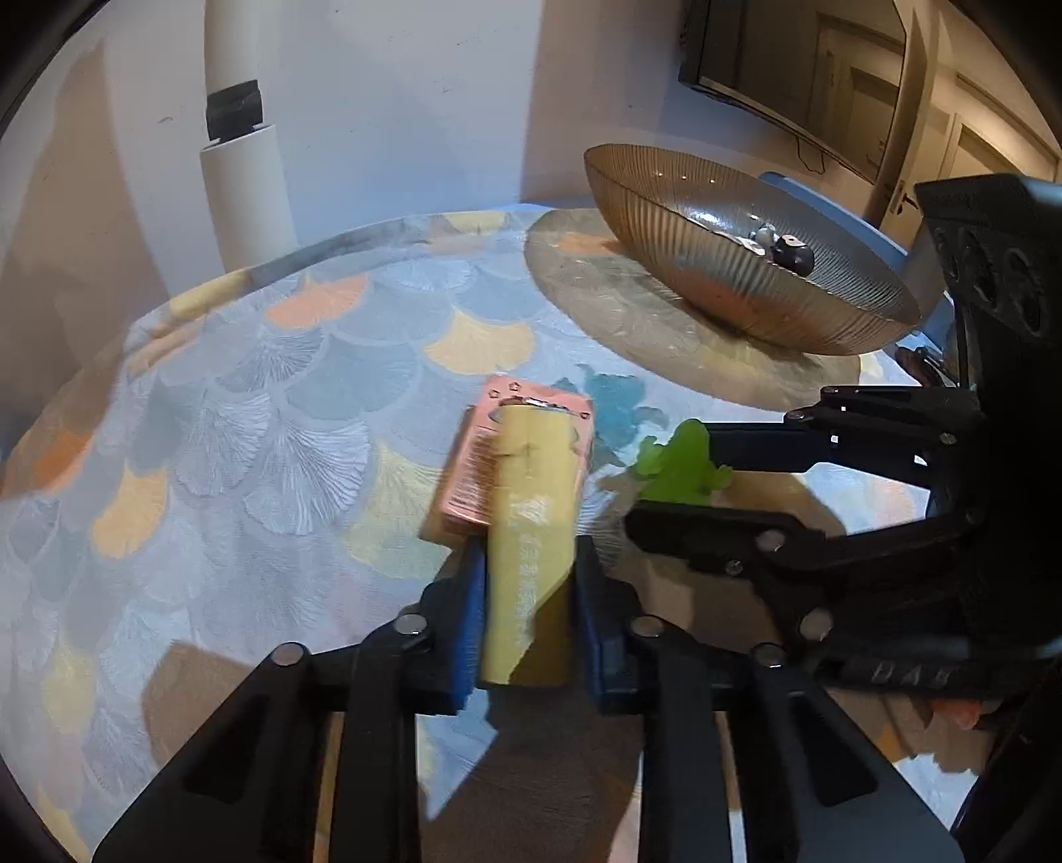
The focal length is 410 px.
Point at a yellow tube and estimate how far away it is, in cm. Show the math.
Position in the image: (532, 508)
Edges: (488, 543), (573, 547)
Size in pixels = √((573 - 488)² + (547 - 543)²) = 85 px
Real size ≈ 2.3 cm
Distance from the camera = focal length · real size / size in pixels = 410 · 2.3 / 85 = 11.1 cm
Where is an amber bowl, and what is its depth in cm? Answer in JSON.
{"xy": [802, 316], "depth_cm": 15.4}
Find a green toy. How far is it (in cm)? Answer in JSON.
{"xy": [680, 471], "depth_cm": 13.6}
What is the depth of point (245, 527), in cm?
12.0
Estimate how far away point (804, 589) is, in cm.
7.2
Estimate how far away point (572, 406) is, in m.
0.140
